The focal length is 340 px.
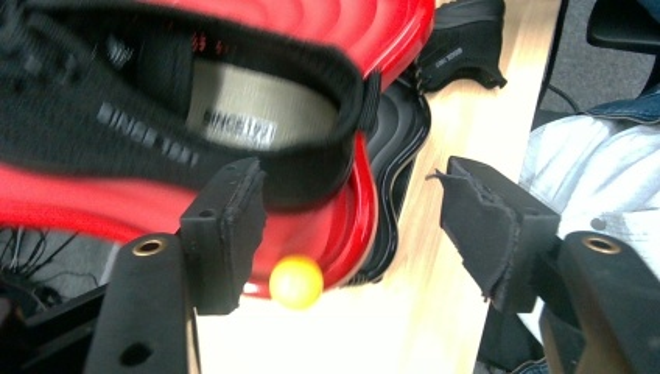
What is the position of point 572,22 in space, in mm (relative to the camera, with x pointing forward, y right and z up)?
(1151, 832, 566)

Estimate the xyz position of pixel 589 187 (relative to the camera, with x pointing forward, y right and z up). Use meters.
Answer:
(0.457, 0.353, -0.001)

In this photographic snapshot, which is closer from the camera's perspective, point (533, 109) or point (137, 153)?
point (137, 153)

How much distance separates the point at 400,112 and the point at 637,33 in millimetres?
353

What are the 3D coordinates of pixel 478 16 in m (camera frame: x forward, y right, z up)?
(0.533, 0.236, 0.272)

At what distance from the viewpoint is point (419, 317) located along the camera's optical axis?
0.489 meters

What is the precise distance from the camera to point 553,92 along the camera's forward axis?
1113 mm

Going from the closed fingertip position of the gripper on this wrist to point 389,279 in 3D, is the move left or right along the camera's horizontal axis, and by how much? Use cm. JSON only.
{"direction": "right", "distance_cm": 8.1}

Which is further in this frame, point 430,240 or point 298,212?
point 430,240

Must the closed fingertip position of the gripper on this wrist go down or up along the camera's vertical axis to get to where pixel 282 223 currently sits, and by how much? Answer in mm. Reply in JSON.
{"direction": "down", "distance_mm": 21}

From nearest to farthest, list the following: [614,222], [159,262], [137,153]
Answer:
[159,262]
[137,153]
[614,222]

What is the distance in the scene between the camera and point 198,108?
0.714 ft

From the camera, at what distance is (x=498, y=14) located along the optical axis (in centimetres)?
53.2

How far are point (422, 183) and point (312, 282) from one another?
1.226 ft

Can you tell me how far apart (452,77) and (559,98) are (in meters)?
0.826

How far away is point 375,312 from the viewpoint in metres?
0.507

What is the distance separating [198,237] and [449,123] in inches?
20.60

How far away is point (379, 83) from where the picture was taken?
243mm

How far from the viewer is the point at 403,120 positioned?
1.491 feet

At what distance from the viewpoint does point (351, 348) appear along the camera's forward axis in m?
0.505

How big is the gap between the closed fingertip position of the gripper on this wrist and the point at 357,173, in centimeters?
11.7

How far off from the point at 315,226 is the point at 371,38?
149mm

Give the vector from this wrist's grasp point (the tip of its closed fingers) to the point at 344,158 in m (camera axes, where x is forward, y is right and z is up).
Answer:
(0.103, -0.001, 0.020)

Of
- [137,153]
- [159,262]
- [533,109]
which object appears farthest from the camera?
[533,109]

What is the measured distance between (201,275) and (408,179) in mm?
482

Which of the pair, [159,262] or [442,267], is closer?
[159,262]

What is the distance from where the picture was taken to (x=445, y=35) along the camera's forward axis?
52.9 cm
